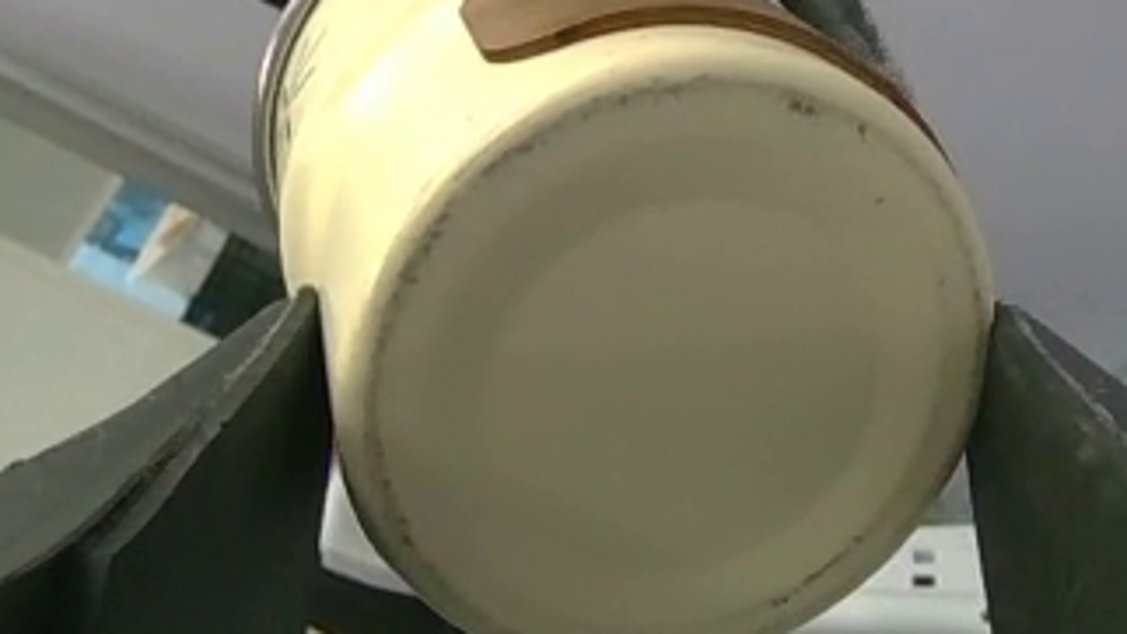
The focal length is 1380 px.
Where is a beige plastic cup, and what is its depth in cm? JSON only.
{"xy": [645, 264], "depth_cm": 12.3}
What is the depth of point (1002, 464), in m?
0.129
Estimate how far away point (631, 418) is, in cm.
12.8
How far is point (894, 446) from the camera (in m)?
0.136
